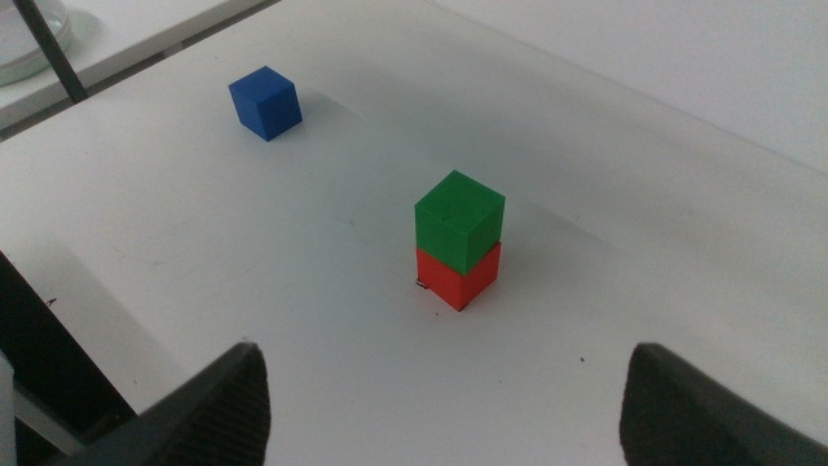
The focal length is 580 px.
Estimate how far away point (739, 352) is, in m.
0.462
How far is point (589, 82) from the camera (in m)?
0.678
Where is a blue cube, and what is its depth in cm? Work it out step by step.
Location: (263, 92)
Edges: (251, 73), (282, 132)
Size in pixels = √((282 - 251)² + (132 - 73)²) = 67 px
Physical size ≈ 6.9 cm
Depth = focal length × physical size / size in pixels = 580 × 6.9 / 67 = 59.7 cm
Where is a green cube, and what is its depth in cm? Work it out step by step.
Location: (458, 212)
Edges: (435, 256), (481, 184)
Size in pixels = √((481 - 435)² + (256 - 184)²) = 85 px
Physical size ≈ 6.6 cm
Depth = focal length × physical size / size in pixels = 580 × 6.6 / 85 = 45.0 cm
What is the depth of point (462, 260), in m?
0.440
